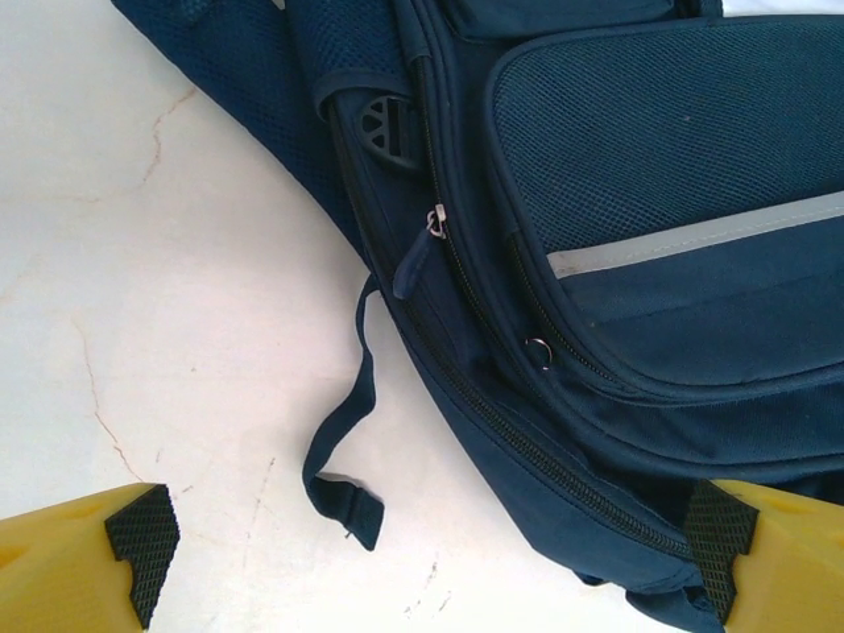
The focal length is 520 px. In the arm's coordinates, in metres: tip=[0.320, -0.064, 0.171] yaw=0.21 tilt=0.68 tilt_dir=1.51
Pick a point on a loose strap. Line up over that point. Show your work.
Loose strap: pixel (330, 433)
Going straight down, the gripper lands at: (361, 456)
Error right in the picture ~ -0.014 m
Error up in the picture ~ 0.011 m
Picture right, in the arm's axes = (cos(yaw), sin(yaw)) = (cos(0.21), sin(0.21)) = (0.978, 0.208)
Picture up, in the arm's axes = (-sin(yaw), cos(yaw)) = (-0.208, 0.978)
Move = error right * picture right + error up * picture up = -0.014 * (0.978, 0.208) + 0.011 * (-0.208, 0.978) = (-0.016, 0.008) m
Goal = tip + move = (0.320, -0.064) + (-0.016, 0.008) = (0.304, -0.056) m
Length of the move = sqrt((-0.016)**2 + 0.008**2) = 0.018 m
Already lined up (within 0.02 m)? 0.018 < 0.02, so yes
